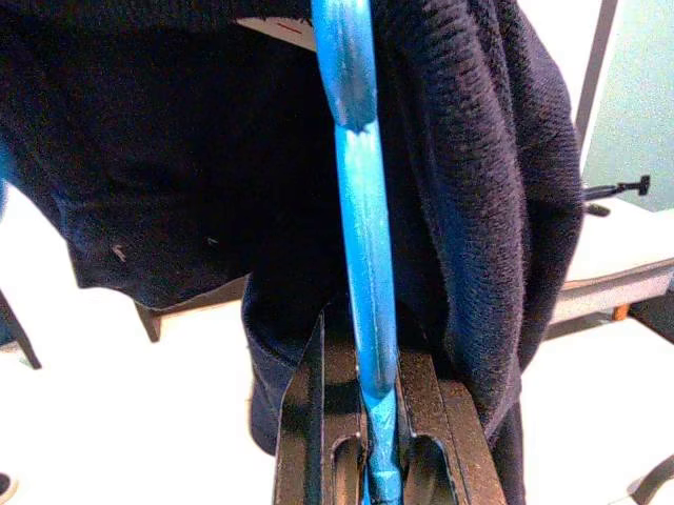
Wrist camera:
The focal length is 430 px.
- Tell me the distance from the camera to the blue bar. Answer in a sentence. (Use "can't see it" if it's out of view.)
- From the viewpoint of this photo, the blue bar is 5.9cm away.
